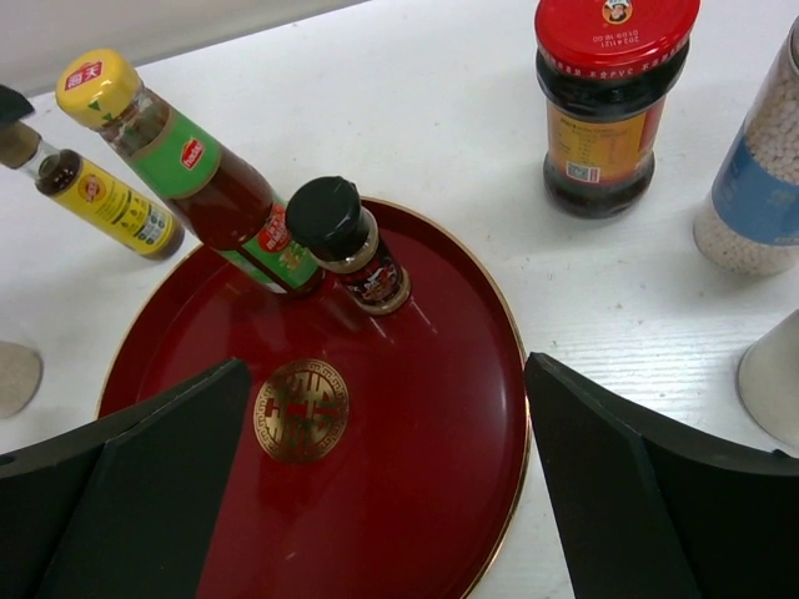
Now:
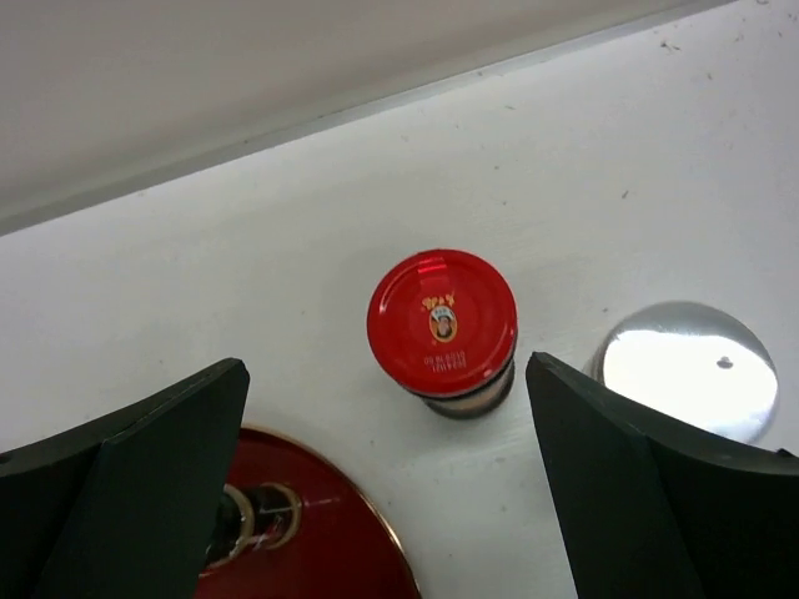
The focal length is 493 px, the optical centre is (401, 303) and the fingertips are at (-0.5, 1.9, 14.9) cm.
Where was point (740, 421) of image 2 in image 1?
out of view
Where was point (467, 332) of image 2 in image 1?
[643, 14]
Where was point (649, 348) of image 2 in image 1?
out of view
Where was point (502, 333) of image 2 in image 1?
[681, 15]
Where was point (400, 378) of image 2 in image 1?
[561, 54]
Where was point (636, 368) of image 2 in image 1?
out of view
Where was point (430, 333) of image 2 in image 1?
[602, 18]
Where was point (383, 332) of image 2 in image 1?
[552, 18]
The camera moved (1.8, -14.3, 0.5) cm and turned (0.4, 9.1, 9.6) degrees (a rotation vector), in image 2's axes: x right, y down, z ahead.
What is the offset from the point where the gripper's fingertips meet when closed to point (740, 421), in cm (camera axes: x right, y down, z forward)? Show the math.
In image 1: out of view, so can't triangulate
Estimated depth ≈ 16.5 cm
Right of the camera ≈ 11.5 cm
Down from the camera ≈ 4.0 cm
From the fingertips = (right, down, depth) - fingertips = (11.5, 4.0, 16.5) - (-0.5, 1.9, 14.9) = (12.0, 2.1, 1.6) cm
Would the fingertips close on that exact spot? no
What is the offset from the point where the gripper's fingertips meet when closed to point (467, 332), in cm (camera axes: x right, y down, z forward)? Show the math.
In image 1: (643, 14)
Lens distortion: small
Without the rotation = (643, 14) rotated by (-0.4, -9.1, -9.6) degrees = (505, 6)
Shift in y = 6 - 332 = -326 px
Pixels from centre = 6 - 303 = -297 px
Depth = (focal length × move down - pixels from centre × move ahead) / shift = (493 × (-14.3) - (-297) × 0.5) / (-326) = (-7049.9 - (-148.5)) / (-326) = -6901.4 / (-326) = 21.2 cm
Right of the camera = (x - centre x) × depth / focal length = (467 - 401) × 21.2 / 493 = 2.8 cm
Down from the camera = (y - centre y) × depth / focal length = (332 - 303) × 21.2 / 493 = 1.2 cm
From the fingertips = (right, down, depth) - fingertips = (2.8, 1.2, 21.2) - (-0.5, 1.9, 14.9) = (3.3, -0.7, 6.3) cm
Would the fingertips close on that exact spot? no
